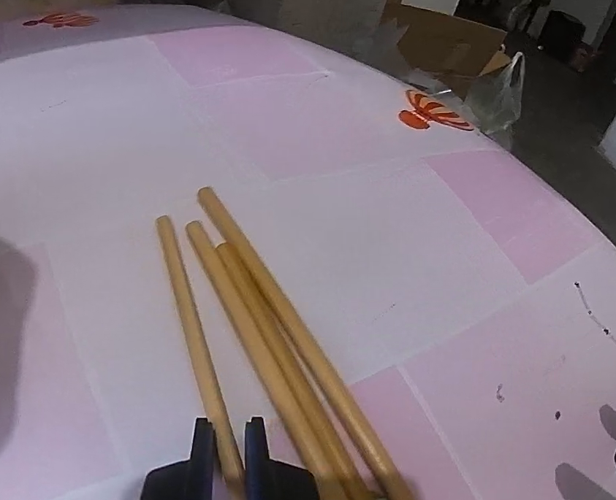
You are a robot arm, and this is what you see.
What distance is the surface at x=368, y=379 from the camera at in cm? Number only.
15.0
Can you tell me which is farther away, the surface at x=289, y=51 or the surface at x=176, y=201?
surface at x=289, y=51
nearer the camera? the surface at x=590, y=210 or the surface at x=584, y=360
surface at x=584, y=360
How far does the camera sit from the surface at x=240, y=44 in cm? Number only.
30.8
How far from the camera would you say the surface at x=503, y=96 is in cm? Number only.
114.5
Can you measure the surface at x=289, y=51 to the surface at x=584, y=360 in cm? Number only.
28.0
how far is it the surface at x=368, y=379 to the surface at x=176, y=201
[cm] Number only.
10.5
